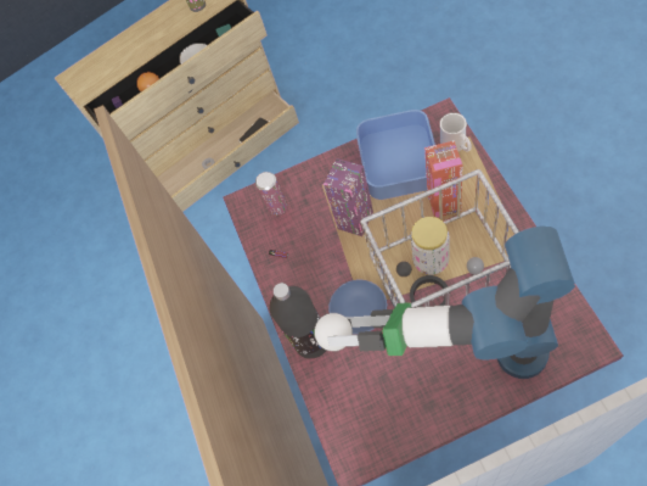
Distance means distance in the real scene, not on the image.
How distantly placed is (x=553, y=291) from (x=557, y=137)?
1.856 metres

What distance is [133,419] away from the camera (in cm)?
240.5

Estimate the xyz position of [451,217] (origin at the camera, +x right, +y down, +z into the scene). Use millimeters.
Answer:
(328, -66, 1599)

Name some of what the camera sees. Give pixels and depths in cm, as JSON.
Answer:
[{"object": "bowl", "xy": [358, 301], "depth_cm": 154.9}, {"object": "box", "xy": [443, 173], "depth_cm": 145.0}, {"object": "jar", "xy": [429, 245], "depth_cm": 142.8}, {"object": "ball", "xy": [331, 329], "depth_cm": 110.8}]

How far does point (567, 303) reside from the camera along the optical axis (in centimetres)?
145.3

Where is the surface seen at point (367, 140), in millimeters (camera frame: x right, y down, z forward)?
(125, -285, 1769)

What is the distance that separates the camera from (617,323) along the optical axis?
2.231 meters

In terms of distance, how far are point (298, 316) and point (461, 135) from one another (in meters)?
0.686

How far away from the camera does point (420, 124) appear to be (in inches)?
69.27

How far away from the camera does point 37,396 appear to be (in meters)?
2.522

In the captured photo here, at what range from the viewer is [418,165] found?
1702 mm

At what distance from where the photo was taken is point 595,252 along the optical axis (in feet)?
7.781

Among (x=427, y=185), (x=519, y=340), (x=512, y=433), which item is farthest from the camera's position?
(x=512, y=433)

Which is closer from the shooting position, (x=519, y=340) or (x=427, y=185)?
(x=519, y=340)

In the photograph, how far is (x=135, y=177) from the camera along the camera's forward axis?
138.0cm

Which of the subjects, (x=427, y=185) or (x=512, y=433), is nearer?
(x=427, y=185)

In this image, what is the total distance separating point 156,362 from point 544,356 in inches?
63.46

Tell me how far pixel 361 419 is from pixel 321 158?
73.0 cm
